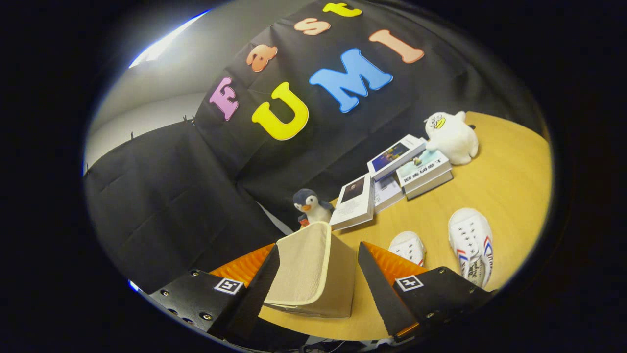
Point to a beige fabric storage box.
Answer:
[313,274]

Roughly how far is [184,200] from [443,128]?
4.370 ft

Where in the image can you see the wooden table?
[509, 176]

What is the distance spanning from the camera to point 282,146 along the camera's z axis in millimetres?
938

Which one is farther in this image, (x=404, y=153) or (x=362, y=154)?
(x=362, y=154)

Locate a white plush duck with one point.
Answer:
(453, 136)

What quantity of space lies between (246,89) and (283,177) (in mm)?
731

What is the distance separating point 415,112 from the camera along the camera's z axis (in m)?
0.624

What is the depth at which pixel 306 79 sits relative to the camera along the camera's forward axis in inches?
27.20

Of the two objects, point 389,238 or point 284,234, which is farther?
point 284,234

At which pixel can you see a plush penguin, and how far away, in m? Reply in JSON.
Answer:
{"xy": [310, 207], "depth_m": 0.638}

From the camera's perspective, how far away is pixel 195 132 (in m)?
1.044

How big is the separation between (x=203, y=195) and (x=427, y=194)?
3.968 ft

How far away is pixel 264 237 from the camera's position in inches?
41.69

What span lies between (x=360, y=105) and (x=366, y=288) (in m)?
0.846

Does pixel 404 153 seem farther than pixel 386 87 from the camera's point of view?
No

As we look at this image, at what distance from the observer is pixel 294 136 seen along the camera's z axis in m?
0.883

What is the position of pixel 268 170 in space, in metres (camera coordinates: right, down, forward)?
(-0.335, -0.097, 1.052)

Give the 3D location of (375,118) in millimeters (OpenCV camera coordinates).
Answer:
(290, -373, 717)

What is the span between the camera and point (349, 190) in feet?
2.252

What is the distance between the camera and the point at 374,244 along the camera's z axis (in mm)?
406
